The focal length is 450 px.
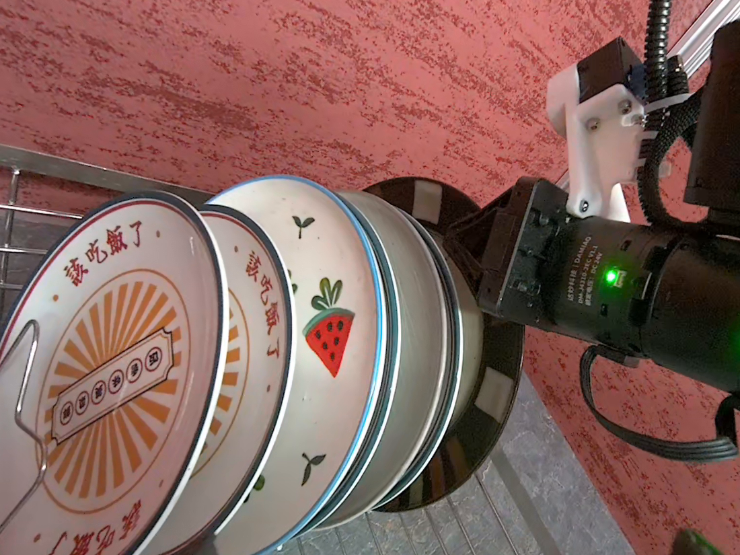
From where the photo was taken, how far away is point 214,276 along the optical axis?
21.3 cm

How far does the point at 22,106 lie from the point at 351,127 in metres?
0.26

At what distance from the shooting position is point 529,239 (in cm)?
20.7

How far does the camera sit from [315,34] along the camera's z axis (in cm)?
40.4

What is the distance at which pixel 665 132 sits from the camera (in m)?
0.19

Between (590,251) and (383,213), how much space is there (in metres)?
0.12

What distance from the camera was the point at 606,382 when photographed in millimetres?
644

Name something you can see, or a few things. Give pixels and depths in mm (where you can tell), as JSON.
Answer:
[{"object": "orange-sunburst plate", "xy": [104, 388], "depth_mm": 247}, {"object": "watermelon plate", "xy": [327, 331], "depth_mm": 252}, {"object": "wire prong", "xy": [21, 408]}, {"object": "dark brown plate", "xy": [475, 436], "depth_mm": 271}]

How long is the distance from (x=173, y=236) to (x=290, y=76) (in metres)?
0.23

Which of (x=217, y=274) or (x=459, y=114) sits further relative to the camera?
(x=459, y=114)

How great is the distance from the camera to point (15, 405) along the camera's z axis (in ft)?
0.90

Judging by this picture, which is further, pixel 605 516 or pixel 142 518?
pixel 605 516

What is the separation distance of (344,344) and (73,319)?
155mm

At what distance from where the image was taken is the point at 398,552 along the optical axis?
364 mm

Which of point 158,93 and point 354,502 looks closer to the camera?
point 354,502

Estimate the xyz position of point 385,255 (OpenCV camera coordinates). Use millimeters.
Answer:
(10, -11, 244)

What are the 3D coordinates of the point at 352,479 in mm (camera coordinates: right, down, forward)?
(-7, 93, 222)

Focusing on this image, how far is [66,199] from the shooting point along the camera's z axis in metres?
0.44
